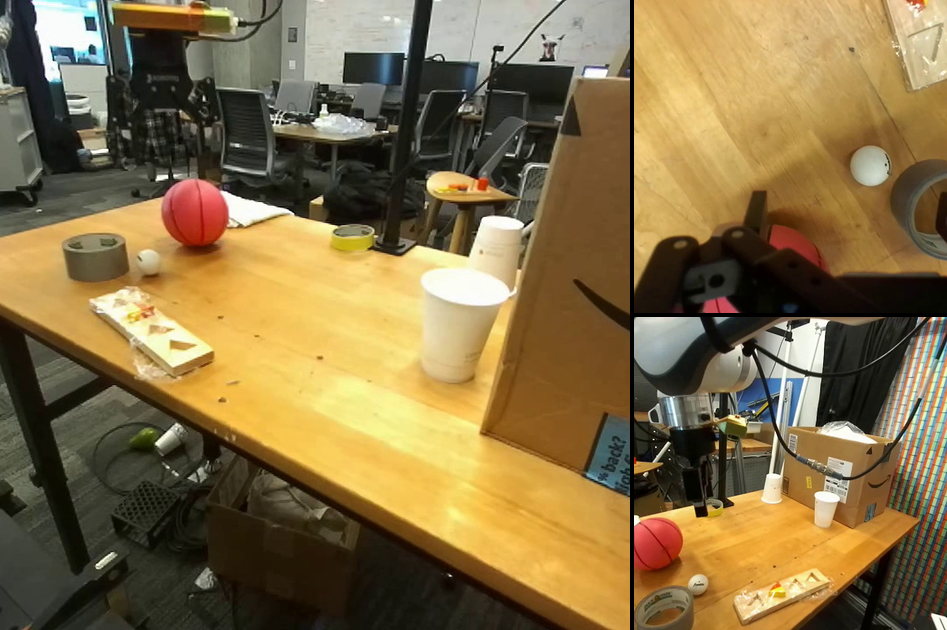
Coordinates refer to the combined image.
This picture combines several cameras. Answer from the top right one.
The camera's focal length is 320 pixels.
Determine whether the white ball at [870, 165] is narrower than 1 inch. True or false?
False.
